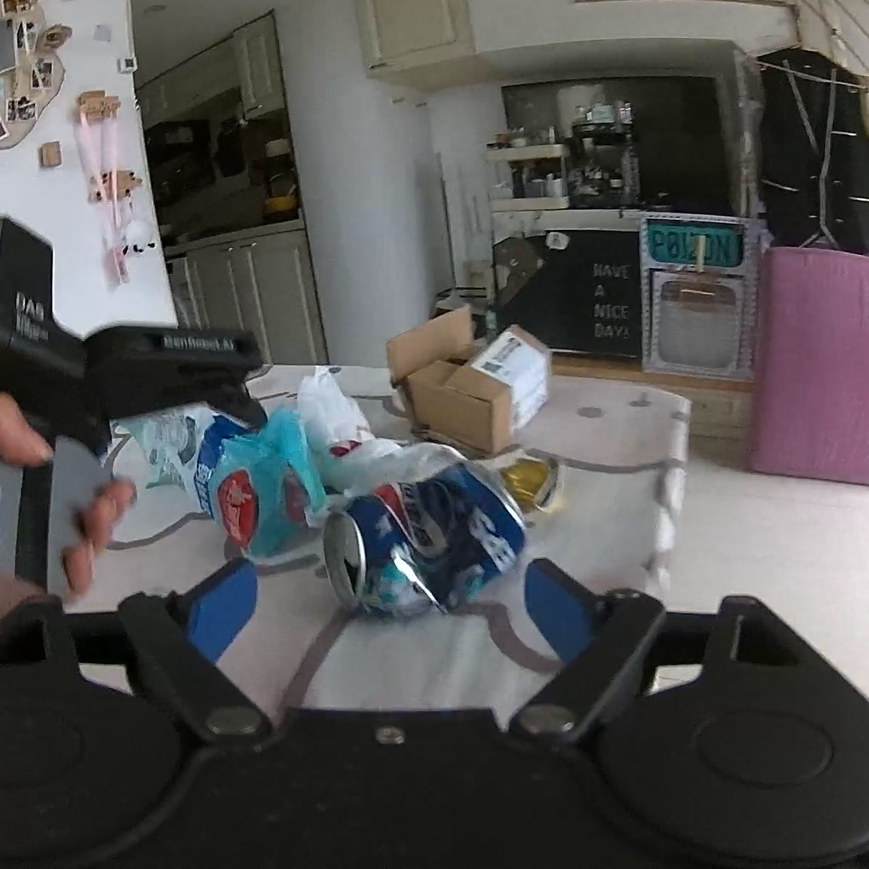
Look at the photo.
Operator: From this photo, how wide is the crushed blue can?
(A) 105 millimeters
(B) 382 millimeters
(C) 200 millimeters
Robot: A
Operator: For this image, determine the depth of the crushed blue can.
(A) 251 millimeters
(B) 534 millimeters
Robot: A
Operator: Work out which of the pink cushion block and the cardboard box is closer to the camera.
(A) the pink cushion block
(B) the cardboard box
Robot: B
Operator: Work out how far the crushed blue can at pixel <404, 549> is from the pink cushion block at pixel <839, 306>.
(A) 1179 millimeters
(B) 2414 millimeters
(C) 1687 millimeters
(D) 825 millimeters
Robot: C
